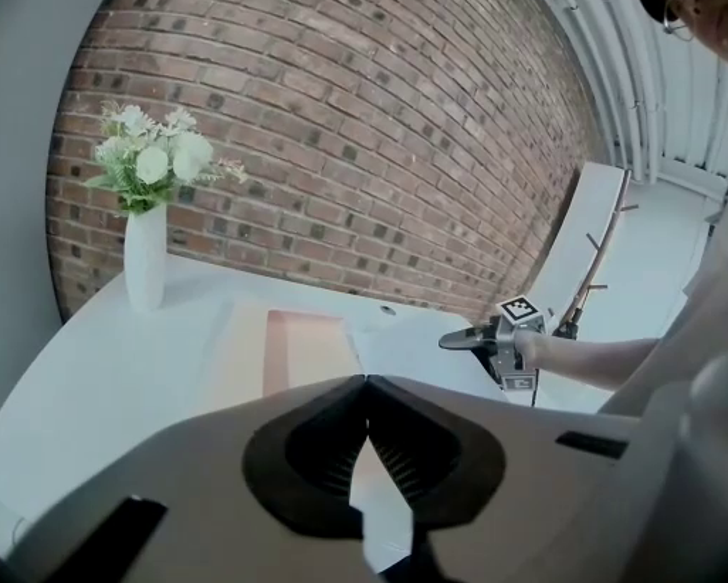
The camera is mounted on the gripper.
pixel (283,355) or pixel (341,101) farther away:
pixel (341,101)
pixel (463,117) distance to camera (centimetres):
55
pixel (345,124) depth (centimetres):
47
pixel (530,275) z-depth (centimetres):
120
